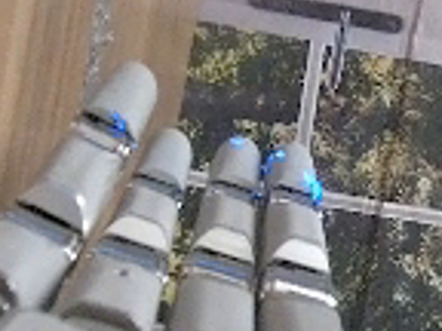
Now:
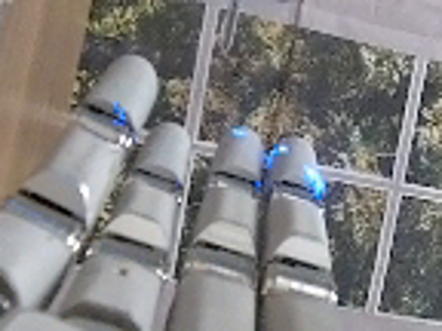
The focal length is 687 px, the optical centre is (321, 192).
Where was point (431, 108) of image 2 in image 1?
out of view
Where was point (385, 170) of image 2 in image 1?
out of view
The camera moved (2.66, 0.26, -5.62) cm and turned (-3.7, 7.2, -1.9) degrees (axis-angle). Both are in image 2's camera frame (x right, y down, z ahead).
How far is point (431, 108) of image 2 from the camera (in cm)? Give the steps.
Match in image 1: out of view, so can't triangulate
Depth by eye ≈ 63.0 cm
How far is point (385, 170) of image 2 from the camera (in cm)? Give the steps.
Match in image 1: out of view, so can't triangulate
Depth by eye ≈ 62.9 cm
